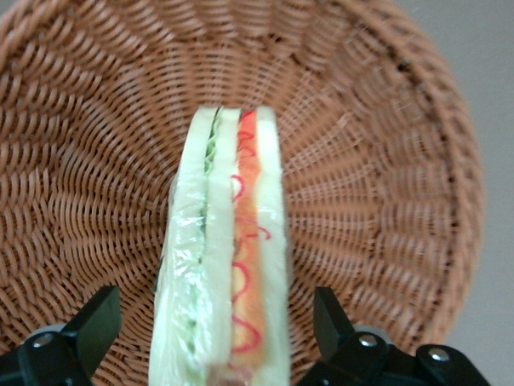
Question: How distant is the shallow reddish-brown wicker basket near <91, 78> from the gripper fingertips? [centimetres]
Answer: About 14.9 cm.

